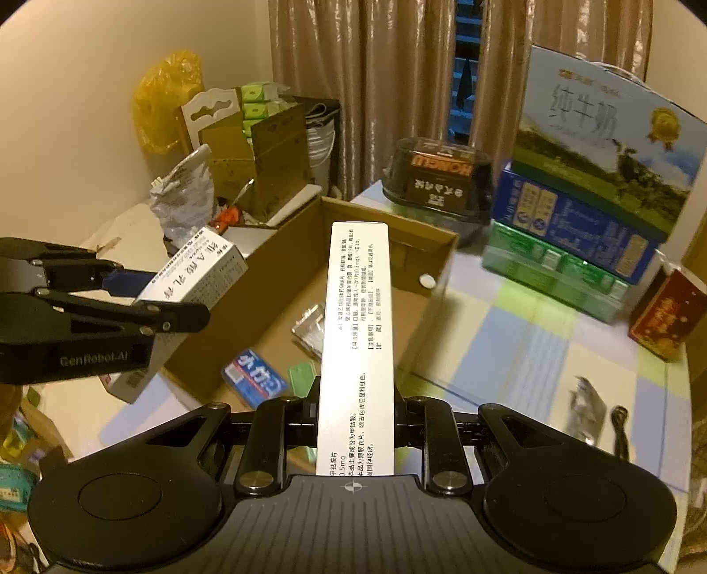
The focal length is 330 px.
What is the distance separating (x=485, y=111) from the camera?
1.15 metres

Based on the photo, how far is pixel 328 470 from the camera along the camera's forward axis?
0.08m

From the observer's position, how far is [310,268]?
0.51 meters

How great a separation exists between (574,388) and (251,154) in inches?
44.06

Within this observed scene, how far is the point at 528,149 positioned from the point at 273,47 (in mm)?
1689

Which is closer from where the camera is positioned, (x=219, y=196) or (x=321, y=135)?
(x=219, y=196)

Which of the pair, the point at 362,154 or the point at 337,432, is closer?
the point at 337,432

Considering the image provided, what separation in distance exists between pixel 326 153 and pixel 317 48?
61.5 cm

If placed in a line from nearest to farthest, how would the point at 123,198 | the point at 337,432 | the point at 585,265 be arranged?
the point at 337,432 < the point at 585,265 < the point at 123,198

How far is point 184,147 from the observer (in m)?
1.13

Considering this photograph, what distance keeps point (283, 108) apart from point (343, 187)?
0.64 meters

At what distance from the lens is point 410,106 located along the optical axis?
132.6 cm

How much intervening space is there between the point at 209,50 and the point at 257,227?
1.18 metres

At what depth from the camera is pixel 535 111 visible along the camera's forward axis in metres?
0.33

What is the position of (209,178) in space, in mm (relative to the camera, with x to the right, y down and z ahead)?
(-500, -443, 1013)

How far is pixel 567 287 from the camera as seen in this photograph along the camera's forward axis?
458mm

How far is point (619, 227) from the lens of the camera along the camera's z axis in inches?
13.77

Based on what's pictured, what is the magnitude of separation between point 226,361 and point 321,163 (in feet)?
4.38

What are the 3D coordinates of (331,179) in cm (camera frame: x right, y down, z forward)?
(-12.3, -69.4, 172.7)

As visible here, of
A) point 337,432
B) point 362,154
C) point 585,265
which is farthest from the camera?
point 362,154

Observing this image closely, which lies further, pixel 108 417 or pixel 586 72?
pixel 108 417

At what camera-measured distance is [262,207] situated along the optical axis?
1171 millimetres

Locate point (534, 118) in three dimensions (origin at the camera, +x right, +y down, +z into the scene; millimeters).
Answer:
(240, -248, 339)
